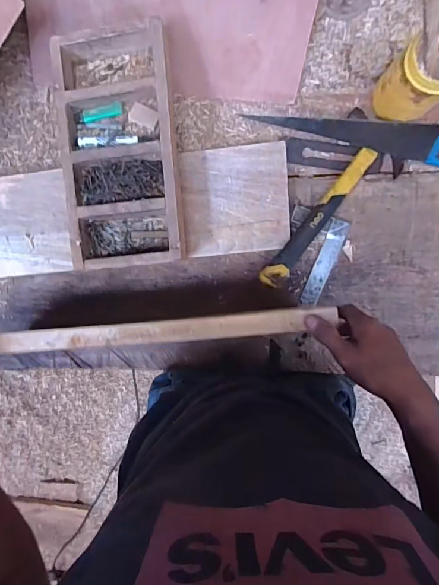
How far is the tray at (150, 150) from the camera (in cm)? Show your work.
Edges: (106, 28), (130, 266)
Physical span ≈ 40.0 cm
Apparent span = sqrt((130 - 106)^2 + (266 - 28)^2) = 239 px
Focal length ≈ 390 px
Distance = focal length * physical span / apparent span = 390 * 40.0 / 239 = 65.3 cm
